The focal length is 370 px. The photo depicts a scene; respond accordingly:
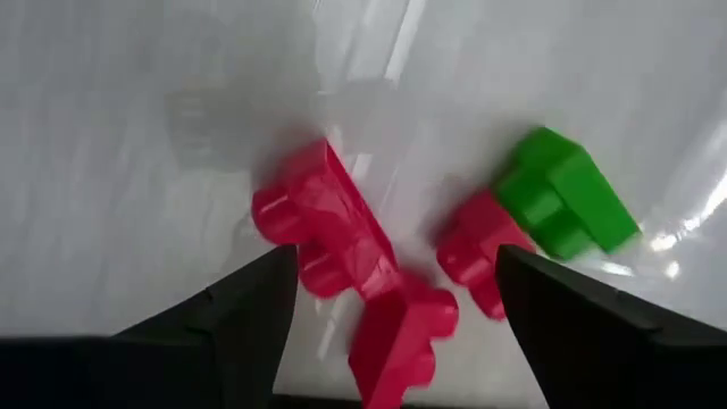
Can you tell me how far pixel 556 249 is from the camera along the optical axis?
16.4 centimetres

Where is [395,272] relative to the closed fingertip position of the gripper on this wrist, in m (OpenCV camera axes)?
(0.003, 0.008, 0.036)

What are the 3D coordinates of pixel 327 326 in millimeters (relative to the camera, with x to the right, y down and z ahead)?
(-17, 64, 193)

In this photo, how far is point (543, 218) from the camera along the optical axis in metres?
0.158

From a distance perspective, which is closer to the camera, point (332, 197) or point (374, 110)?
point (332, 197)

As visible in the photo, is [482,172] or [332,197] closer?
[332,197]

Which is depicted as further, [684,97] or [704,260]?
[704,260]

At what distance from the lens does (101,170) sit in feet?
0.467

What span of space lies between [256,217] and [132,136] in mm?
60

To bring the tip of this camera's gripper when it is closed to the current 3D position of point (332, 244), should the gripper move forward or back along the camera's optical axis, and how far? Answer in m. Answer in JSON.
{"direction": "forward", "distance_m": 0.024}

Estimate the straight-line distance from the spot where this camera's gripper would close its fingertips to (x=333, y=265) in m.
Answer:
0.036

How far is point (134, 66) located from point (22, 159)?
5.5 centimetres

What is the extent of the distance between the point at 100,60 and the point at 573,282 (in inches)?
6.39

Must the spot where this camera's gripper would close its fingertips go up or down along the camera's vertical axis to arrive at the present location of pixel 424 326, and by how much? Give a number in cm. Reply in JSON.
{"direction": "down", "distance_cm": 3.6}

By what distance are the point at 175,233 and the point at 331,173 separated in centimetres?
8.0

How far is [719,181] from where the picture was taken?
21.2cm

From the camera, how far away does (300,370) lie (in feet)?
0.652

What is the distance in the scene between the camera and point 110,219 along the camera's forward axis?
0.491 ft

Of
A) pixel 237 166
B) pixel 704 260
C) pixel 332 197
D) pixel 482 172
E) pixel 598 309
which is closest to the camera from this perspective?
pixel 598 309

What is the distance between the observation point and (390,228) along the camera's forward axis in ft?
0.588

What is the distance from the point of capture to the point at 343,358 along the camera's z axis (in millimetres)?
203

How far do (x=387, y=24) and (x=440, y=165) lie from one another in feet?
0.214

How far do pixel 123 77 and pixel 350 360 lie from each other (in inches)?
6.41

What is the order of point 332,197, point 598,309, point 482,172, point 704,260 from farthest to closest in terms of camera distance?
point 704,260 → point 482,172 → point 332,197 → point 598,309

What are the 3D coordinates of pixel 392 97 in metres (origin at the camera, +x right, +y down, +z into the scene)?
(0.014, -0.046, 0.156)

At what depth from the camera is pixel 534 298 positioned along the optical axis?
8.7 centimetres

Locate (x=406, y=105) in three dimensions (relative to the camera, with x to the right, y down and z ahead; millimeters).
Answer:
(20, -43, 159)
